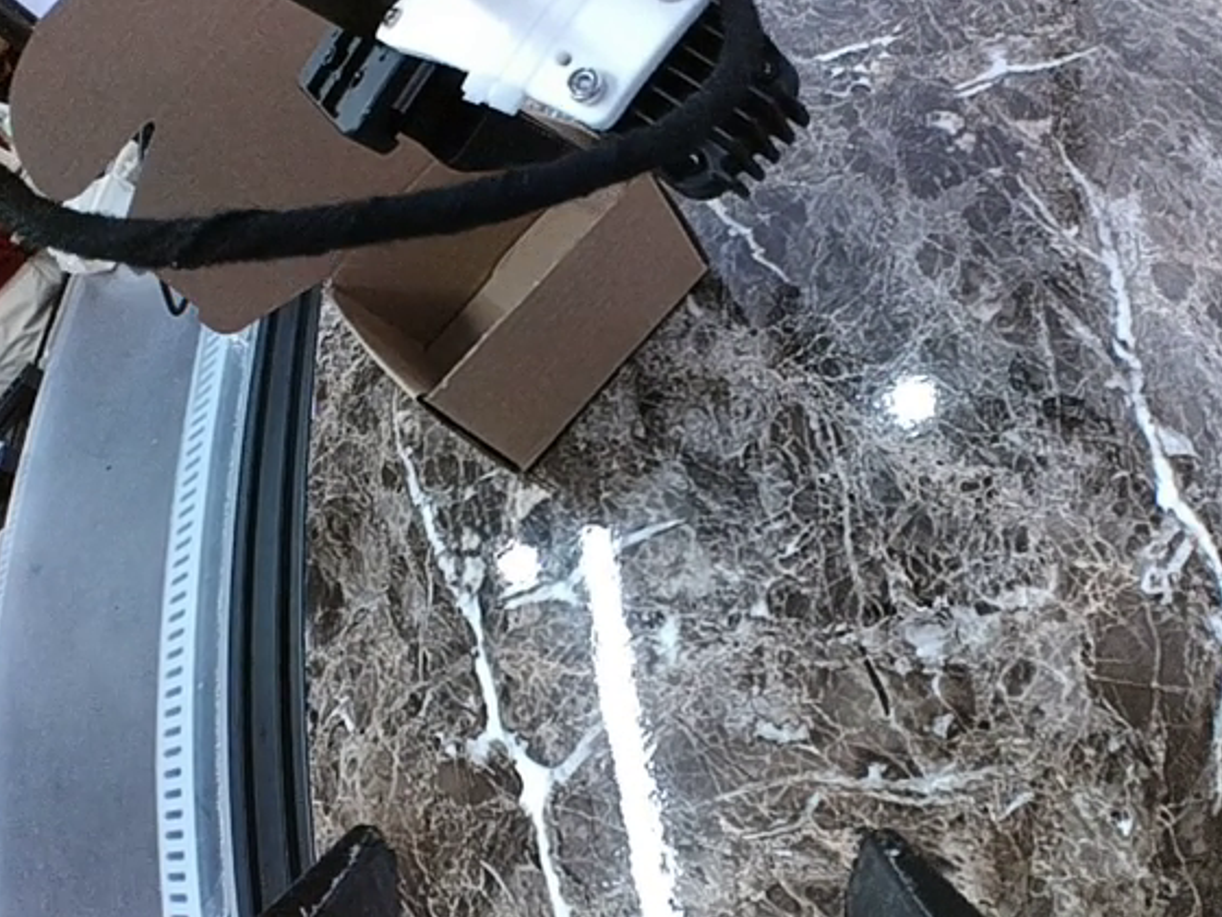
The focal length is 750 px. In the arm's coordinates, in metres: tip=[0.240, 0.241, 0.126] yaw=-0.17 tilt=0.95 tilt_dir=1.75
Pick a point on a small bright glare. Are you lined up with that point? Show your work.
Small bright glare: pixel (913, 400)
Going straight down, the gripper lands at: (808, 832)
Error right in the picture ≈ 0.045 m
Error up in the picture ≈ 0.125 m
Picture right, in the arm's axes = (cos(yaw), sin(yaw)) = (cos(-0.17), sin(-0.17)) = (0.986, -0.169)
Picture up, in the arm's axes = (-sin(yaw), cos(yaw)) = (0.169, 0.986)
Move = error right × picture right + error up × picture up = 0.045 × (0.986, -0.169) + 0.125 × (0.169, 0.986) = (0.065, 0.116) m
Target = tip + move = (0.240, 0.241) + (0.065, 0.116) = (0.305, 0.357) m
Distance to move = √(0.065² + 0.116²) = 0.133 m
Lined up (within 0.02 m)? 0.133 ≥ 0.02, so no
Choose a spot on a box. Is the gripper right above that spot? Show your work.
Box: pixel (500, 324)
Going straight down, the gripper lands at: (808, 832)
Error right in the picture ≈ -0.073 m
Error up in the picture ≈ 0.155 m
Picture right, in the arm's axes = (cos(yaw), sin(yaw)) = (cos(-0.17), sin(-0.17)) = (0.986, -0.169)
Picture up, in the arm's axes = (-sin(yaw), cos(yaw)) = (0.169, 0.986)
Move = error right × picture right + error up × picture up = -0.073 × (0.986, -0.169) + 0.155 × (0.169, 0.986) = (-0.046, 0.165) m
Target = tip + move = (0.240, 0.241) + (-0.046, 0.165) = (0.194, 0.406) m
Distance to move = √((-0.046)² + 0.165²) = 0.171 m
Lined up (within 0.02 m)? 0.171 ≥ 0.02, so no
